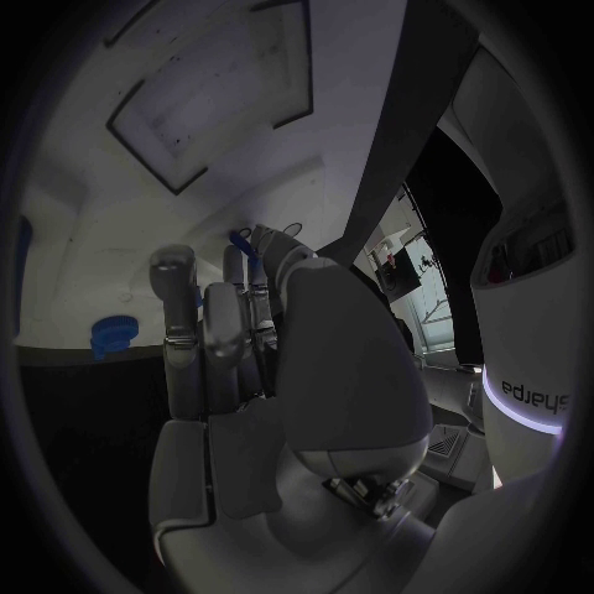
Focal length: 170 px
Does the camera see point (201, 274) from a shorter distance than point (292, 204)? Answer in JSON. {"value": false}
Would you say point (284, 111) or point (194, 234) is farther from the camera? Answer in JSON. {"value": "point (194, 234)"}
Estimate how far from the lens point (374, 128) is. Answer in cm. No need to be exact. Answer in JSON. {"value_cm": 9}
Roughly how far is point (277, 147) from point (292, 204) in the actual scene, in cm? No need to be exact. Answer in JSON. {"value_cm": 5}
